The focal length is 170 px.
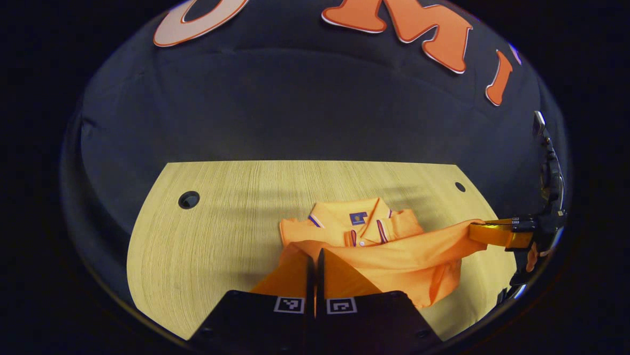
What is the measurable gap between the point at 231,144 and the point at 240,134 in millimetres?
42

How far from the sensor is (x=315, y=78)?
26.6 cm

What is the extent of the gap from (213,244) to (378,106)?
45.9cm

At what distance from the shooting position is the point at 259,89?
263 mm

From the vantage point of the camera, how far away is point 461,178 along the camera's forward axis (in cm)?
51.0

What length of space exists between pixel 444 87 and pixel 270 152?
0.485 m

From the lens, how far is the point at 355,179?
423mm

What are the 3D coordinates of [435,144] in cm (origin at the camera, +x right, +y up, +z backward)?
(40.0, 12.7, -45.9)

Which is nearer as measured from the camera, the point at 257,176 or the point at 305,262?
the point at 305,262

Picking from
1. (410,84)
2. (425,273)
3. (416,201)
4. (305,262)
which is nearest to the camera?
(305,262)

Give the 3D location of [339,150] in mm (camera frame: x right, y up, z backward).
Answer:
(63, 79, -426)

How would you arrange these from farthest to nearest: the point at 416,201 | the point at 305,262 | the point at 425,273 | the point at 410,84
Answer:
the point at 416,201 → the point at 410,84 → the point at 425,273 → the point at 305,262

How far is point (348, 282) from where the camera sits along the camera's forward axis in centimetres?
8.8

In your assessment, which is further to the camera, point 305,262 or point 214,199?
point 214,199

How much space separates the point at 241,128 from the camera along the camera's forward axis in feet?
1.063

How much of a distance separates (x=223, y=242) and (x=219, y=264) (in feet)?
0.155

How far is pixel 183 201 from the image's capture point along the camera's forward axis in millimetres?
298

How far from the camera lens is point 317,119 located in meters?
0.338

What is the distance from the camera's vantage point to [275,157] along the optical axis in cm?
41.5

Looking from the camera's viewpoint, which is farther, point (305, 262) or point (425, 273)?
point (425, 273)

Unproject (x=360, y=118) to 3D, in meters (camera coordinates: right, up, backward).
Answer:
(0.102, 0.150, -0.354)

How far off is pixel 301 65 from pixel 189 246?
0.421 m

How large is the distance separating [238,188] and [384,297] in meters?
0.357
